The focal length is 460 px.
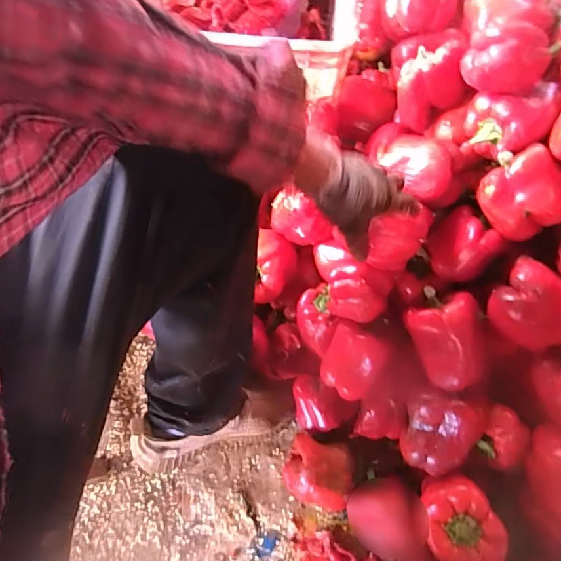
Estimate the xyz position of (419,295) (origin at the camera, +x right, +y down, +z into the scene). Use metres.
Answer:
(0.188, 0.020, 0.628)

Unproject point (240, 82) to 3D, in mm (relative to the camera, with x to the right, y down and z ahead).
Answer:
(-30, -147, 345)

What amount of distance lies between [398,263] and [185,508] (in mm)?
478

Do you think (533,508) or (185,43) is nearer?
(185,43)

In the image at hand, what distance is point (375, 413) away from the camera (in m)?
0.616

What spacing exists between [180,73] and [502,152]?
0.409m

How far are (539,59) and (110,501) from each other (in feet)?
2.678

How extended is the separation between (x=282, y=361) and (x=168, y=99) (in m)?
0.475

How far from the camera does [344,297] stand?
0.596 meters

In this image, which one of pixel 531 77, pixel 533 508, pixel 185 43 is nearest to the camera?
pixel 185 43

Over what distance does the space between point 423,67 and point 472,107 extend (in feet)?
0.262

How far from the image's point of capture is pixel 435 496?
1.853 ft

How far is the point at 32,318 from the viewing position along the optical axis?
1.172ft

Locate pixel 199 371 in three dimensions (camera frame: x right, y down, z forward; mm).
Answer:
(-96, 108, 552)

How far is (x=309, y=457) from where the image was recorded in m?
0.622

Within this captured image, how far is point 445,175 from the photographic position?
0.556 meters

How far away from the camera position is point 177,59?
0.297 m

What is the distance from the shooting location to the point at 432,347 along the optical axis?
0.578 m

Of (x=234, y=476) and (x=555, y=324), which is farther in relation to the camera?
(x=234, y=476)

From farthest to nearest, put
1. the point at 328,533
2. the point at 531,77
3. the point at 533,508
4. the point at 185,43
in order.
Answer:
the point at 328,533, the point at 533,508, the point at 531,77, the point at 185,43

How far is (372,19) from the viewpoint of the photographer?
26.78 inches

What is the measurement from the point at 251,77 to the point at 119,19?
119 mm

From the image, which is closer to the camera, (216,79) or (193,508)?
(216,79)
